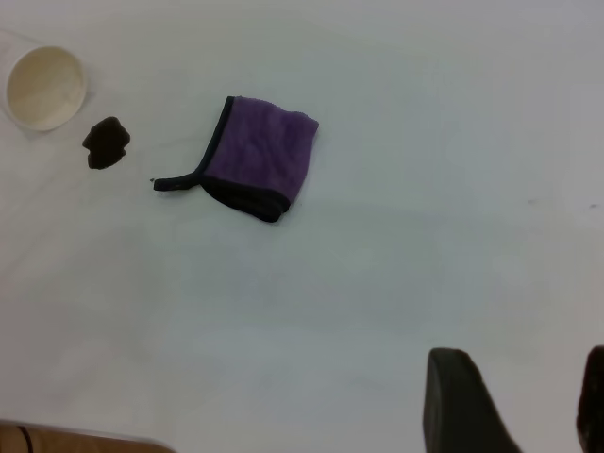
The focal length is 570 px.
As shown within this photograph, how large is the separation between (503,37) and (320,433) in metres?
0.503

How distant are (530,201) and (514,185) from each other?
0.023m

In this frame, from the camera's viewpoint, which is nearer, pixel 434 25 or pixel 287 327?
pixel 287 327

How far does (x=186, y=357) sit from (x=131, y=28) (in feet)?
1.373

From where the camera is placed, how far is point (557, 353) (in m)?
0.496

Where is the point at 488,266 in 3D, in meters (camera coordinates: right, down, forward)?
(0.178, 0.033, 0.537)

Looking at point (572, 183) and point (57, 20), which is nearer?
point (572, 183)

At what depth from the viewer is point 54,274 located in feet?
1.761

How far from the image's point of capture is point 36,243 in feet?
1.814

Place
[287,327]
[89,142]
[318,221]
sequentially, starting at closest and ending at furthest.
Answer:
[287,327] < [318,221] < [89,142]

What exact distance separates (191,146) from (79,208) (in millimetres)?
128

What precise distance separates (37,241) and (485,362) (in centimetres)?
42.6

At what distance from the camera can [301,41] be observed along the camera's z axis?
2.247ft

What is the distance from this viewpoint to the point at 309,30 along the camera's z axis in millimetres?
694

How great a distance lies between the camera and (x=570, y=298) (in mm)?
521

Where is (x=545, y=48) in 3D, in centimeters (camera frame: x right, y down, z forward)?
(29.0, -21.3, 67.5)

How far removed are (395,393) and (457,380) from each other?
1.287ft

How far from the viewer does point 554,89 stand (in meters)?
0.644

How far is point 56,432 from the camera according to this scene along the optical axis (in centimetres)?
46.8

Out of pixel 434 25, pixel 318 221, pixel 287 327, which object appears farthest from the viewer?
pixel 434 25

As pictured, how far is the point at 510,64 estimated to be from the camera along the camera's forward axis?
66.3 cm

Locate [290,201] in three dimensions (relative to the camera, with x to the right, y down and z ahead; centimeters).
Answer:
(-0.6, -2.9, 55.8)

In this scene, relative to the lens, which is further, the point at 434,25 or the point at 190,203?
the point at 434,25
